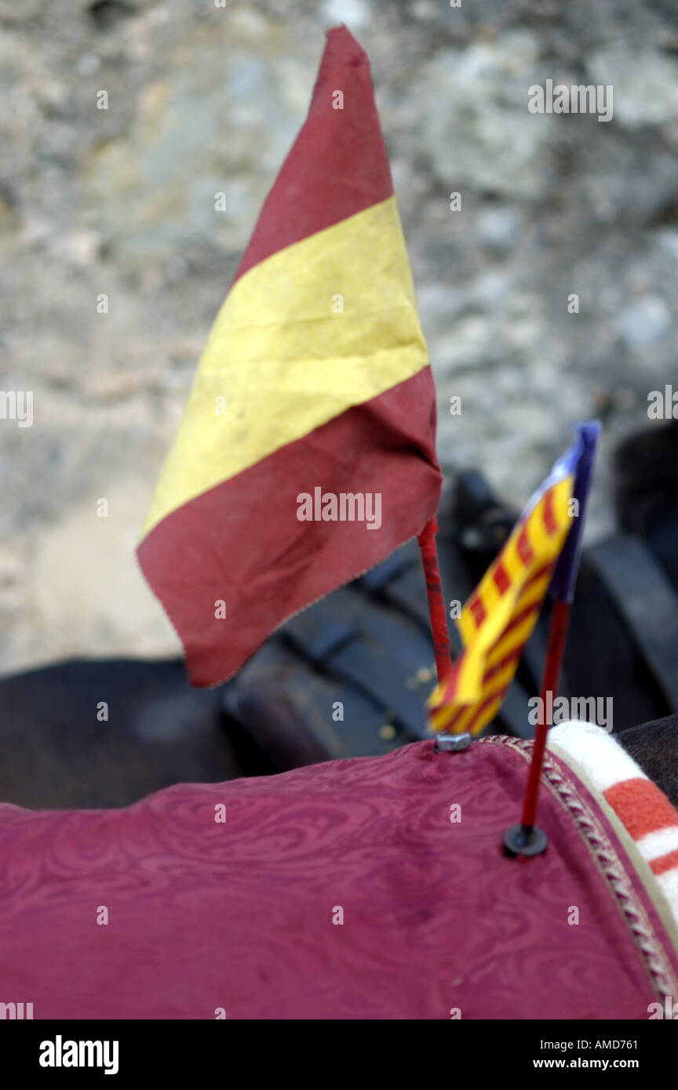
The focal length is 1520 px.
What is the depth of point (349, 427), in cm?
69.1
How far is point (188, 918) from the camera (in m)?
0.622
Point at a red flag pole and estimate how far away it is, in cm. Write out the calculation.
Position in the image: (549, 684)
Edges: (521, 854), (563, 603)
Apparent size = sqrt((563 - 521)^2 + (854 - 603)^2) = 254 px
Actual size ≈ 10.4 cm
Distance from the camera = focal length * actual size / apparent size = 1520 * 10.4 / 254 = 62.2 cm
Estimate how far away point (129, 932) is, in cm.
62.1
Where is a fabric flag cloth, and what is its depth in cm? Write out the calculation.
Position in the image: (301, 397)
Edges: (230, 675), (361, 48)
Apparent size = sqrt((361 - 230)^2 + (675 - 48)^2) = 641 px
Actual size ≈ 28.7 cm
Distance from the camera = focal length * actual size / apparent size = 1520 * 28.7 / 641 = 68.1 cm
